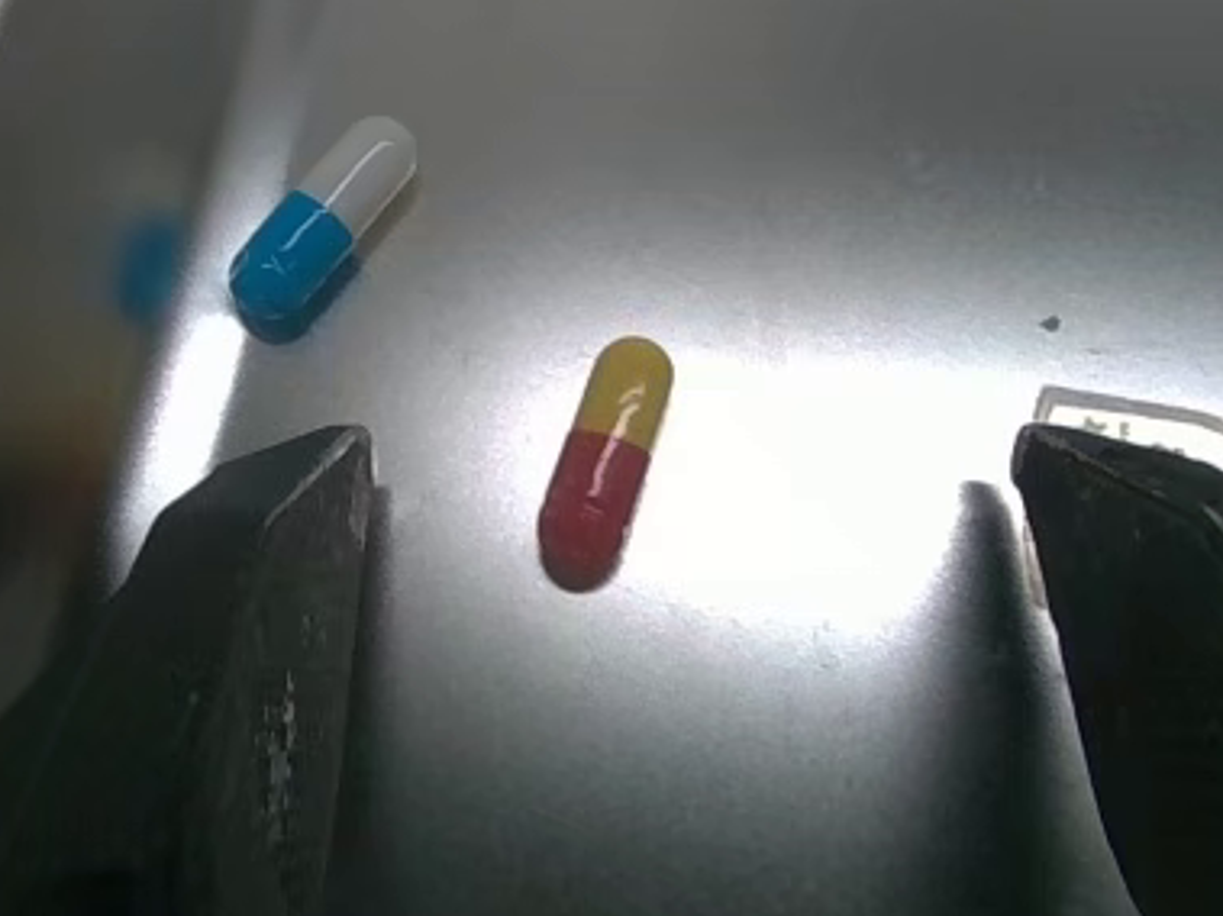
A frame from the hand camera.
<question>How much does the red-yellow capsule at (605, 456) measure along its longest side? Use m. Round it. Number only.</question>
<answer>0.02</answer>
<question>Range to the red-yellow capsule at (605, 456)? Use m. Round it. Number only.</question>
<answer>0.11</answer>
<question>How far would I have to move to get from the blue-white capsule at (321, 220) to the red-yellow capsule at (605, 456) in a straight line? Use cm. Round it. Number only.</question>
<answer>3</answer>
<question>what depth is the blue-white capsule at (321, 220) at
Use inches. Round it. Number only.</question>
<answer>5</answer>
